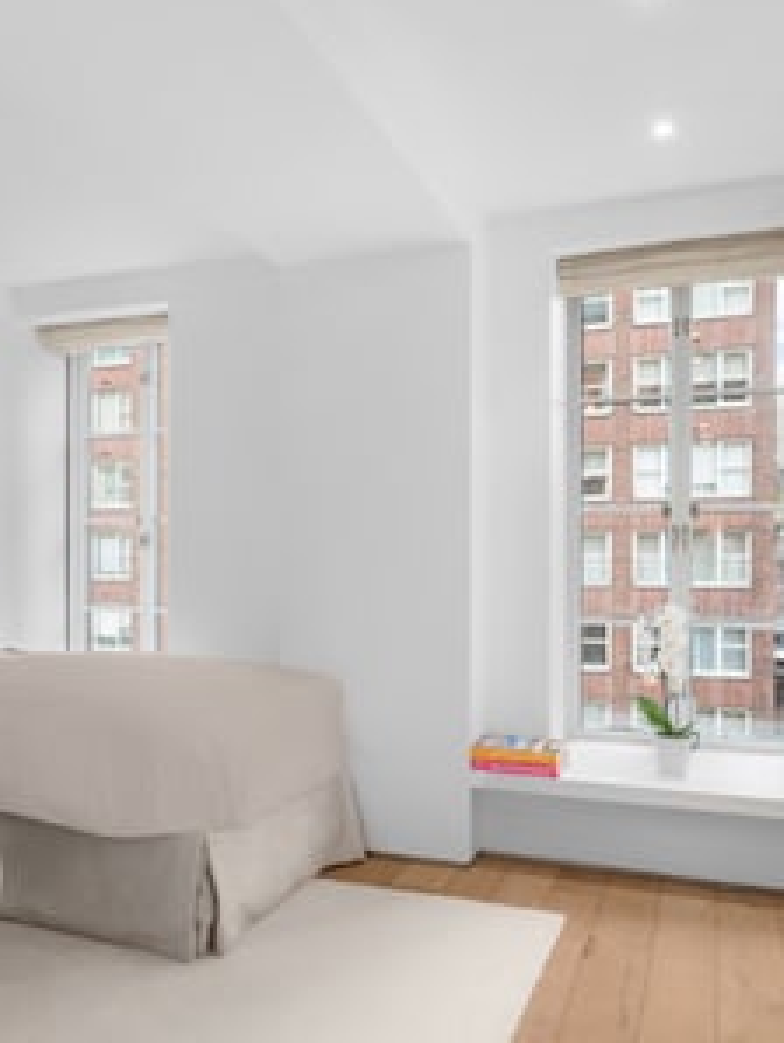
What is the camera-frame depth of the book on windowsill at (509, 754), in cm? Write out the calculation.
Edges: (468, 752), (562, 761)
Actual size parallel to the image plane ~ 34.2 cm
Size in the image = sqrt((562 - 468)**2 + (761 - 752)**2) = 94 px
Focal length ~ 880 px
Depth = focal length * actual size / size in the image = 880 * 34.2 / 94 = 320.2 cm
